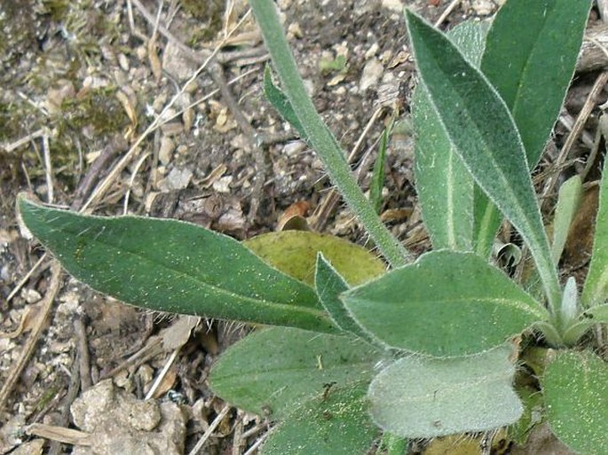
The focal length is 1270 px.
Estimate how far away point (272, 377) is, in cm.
27.9
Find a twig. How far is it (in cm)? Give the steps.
Position in the image: (153, 124)
Edge pixels: (84, 209), (246, 14)
Span in the image = sqrt((246 - 84)**2 + (209 - 14)**2) = 254 px
Actual span ~ 6.7 cm
Depth = focal length * actual span / span in the image = 1270 * 6.7 / 254 = 33.5 cm
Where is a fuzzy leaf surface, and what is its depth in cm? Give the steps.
Position in the image: (174, 268)
Edge pixels: (25, 223), (336, 329)
Span in the image = sqrt((336 - 25)**2 + (329 - 223)**2) = 329 px
Actual span ~ 6.7 cm
Depth = focal length * actual span / span in the image = 1270 * 6.7 / 329 = 25.9 cm
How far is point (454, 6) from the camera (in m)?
0.317
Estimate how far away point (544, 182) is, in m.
0.294
